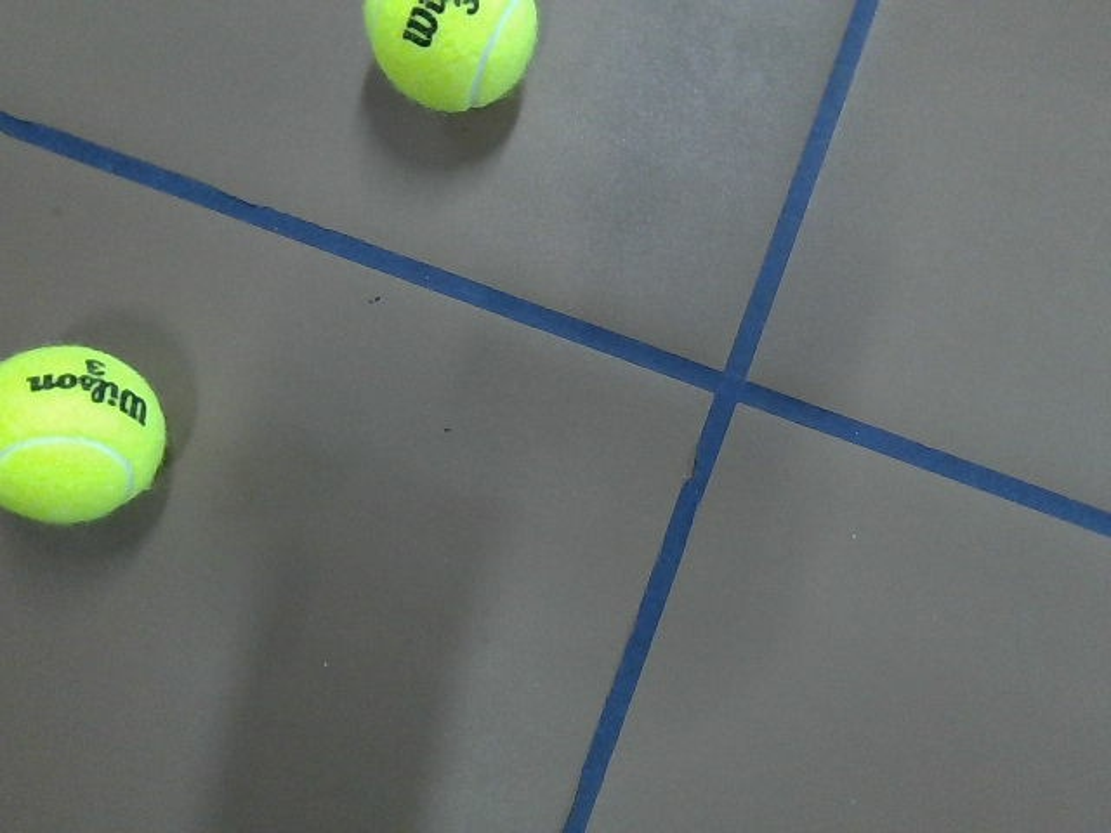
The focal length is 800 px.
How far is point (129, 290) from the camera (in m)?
0.35
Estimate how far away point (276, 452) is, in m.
0.35
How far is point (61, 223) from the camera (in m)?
0.35
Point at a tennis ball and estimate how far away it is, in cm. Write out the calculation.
Location: (82, 424)
Opposite edges: (82, 347), (82, 521)
Size in the image = 521 - 347 = 174 px
True size ≈ 6.6 cm
Distance = focal length · true size / size in the image = 800 · 6.6 / 174 = 30.3 cm
